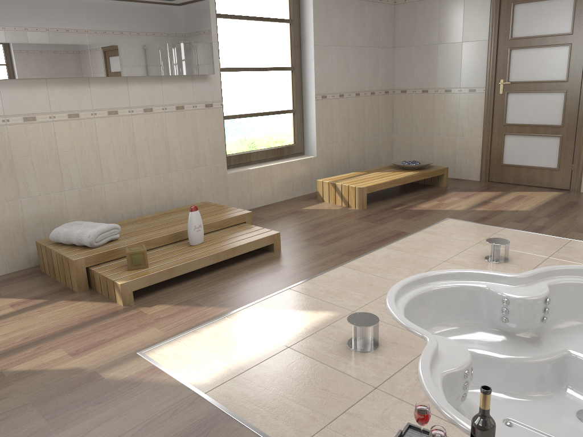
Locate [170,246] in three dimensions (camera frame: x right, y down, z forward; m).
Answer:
(-0.84, 0.20, 3.51)

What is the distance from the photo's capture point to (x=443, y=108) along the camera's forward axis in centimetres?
607

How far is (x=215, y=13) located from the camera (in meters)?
4.39

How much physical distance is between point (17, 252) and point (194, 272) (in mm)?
1286

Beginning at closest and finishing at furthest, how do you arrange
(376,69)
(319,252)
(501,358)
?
(501,358), (319,252), (376,69)

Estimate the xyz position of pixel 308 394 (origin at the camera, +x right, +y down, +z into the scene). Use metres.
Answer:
(0.07, 0.71, 2.03)

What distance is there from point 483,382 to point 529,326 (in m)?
0.44

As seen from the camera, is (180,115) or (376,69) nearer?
(180,115)

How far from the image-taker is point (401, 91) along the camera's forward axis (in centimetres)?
641

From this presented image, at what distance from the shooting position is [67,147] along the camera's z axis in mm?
3669

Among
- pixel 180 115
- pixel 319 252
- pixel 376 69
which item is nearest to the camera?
pixel 319 252

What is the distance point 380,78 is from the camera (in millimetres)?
6234

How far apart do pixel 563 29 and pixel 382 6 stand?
202cm

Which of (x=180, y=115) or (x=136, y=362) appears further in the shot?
(x=180, y=115)

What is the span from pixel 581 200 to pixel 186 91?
385cm

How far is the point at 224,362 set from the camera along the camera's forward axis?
7.51ft

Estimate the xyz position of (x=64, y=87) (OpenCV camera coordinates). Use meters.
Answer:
(-1.61, -0.93, 3.59)

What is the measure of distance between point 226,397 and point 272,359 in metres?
0.33

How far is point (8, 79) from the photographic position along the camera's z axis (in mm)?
3329

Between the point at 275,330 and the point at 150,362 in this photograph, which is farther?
the point at 275,330

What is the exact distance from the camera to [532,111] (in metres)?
5.39

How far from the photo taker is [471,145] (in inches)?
233

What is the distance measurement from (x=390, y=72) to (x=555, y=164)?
7.38 feet
